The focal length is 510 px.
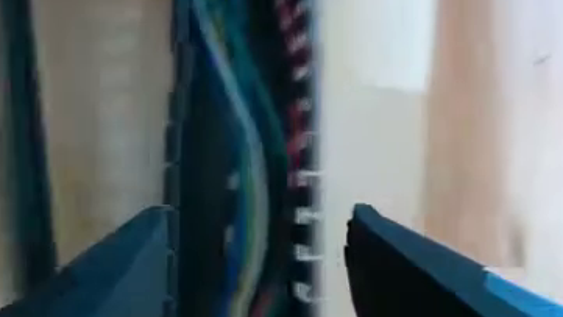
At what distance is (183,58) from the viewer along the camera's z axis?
0.709 feet

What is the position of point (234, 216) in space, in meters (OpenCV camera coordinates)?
(-0.020, 0.024, 0.213)

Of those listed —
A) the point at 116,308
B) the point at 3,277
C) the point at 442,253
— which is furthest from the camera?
the point at 3,277

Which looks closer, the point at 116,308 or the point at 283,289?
the point at 116,308

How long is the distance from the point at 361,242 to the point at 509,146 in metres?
0.16

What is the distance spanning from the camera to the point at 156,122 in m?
0.21

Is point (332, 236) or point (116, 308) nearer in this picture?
point (116, 308)

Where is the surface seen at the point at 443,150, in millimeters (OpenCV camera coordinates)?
(70, -4, 230)

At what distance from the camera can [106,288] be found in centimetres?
6.7

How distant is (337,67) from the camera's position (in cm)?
22.6

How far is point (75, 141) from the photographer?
0.676ft

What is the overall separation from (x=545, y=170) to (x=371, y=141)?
7.8 cm

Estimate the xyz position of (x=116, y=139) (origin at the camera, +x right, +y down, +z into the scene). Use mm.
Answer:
(-70, -8, 209)

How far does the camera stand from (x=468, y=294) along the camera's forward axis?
71mm

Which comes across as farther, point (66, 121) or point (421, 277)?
point (66, 121)

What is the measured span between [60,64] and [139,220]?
5.59 inches

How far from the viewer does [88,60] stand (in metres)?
0.21

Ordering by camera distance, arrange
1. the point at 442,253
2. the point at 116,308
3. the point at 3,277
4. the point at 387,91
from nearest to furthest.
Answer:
the point at 116,308, the point at 442,253, the point at 3,277, the point at 387,91

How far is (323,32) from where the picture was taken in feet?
0.74

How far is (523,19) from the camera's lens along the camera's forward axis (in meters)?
0.24

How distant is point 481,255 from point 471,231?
0.01 metres

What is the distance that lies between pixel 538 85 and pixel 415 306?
0.19 m

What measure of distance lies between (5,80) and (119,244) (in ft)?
0.52
